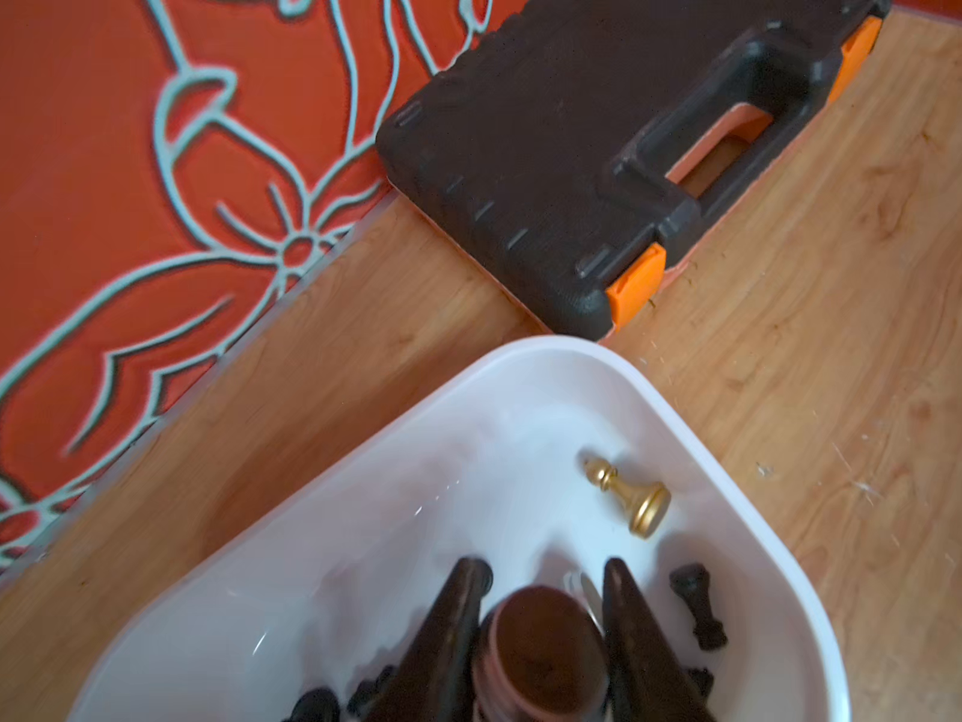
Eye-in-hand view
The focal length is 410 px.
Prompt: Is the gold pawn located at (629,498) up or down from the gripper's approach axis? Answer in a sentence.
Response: Shift down.

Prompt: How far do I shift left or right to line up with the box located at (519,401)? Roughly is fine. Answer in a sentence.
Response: It's 1 cm to the left.

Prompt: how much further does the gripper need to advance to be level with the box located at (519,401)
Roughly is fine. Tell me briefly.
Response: 10 cm along the approach axis.

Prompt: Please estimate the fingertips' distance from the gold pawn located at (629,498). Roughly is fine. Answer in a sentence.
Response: I'd put it at 9 cm.

